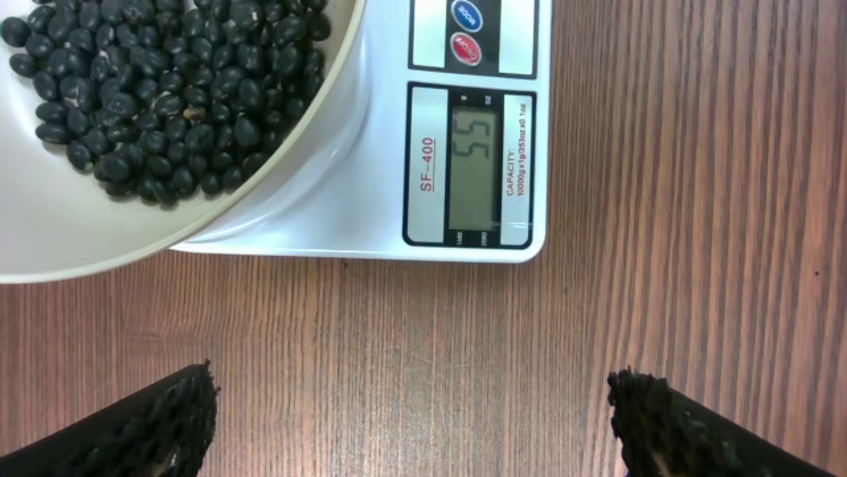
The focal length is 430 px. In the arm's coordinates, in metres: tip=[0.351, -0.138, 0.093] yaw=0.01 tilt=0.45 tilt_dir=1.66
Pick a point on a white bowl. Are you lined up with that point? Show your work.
White bowl: at (74, 233)
Going straight down, the gripper lands at: (430, 311)
Error right in the picture ~ -0.108 m
Error up in the picture ~ 0.034 m
Picture right, in the arm's axes = (cos(yaw), sin(yaw)) = (cos(0.01), sin(0.01)) = (1.000, 0.010)
Picture up, in the arm's axes = (-sin(yaw), cos(yaw)) = (-0.010, 1.000)
Move = error right * picture right + error up * picture up = -0.108 * (1.000, 0.010) + 0.034 * (-0.010, 1.000) = (-0.108, 0.033) m
Goal = tip + move = (0.351, -0.138) + (-0.108, 0.033) = (0.243, -0.105) m
Distance to move = sqrt((-0.108)**2 + 0.033**2) = 0.113 m
Lined up (within 0.02 m)? 0.113 >= 0.02, so no
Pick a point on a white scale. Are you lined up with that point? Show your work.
White scale: at (430, 194)
Going straight down, the gripper lands at: (430, 311)
Error right in the picture ~ 0.001 m
Error up in the picture ~ 0.052 m
Picture right, in the arm's axes = (cos(yaw), sin(yaw)) = (cos(0.01), sin(0.01)) = (1.000, 0.010)
Picture up, in the arm's axes = (-sin(yaw), cos(yaw)) = (-0.010, 1.000)
Move = error right * picture right + error up * picture up = 0.001 * (1.000, 0.010) + 0.052 * (-0.010, 1.000) = (0.000, 0.052) m
Goal = tip + move = (0.351, -0.138) + (0.000, 0.052) = (0.351, -0.086) m
Distance to move = sqrt(0.000**2 + 0.052**2) = 0.052 m
Lined up (within 0.02 m)? 0.052 >= 0.02, so no
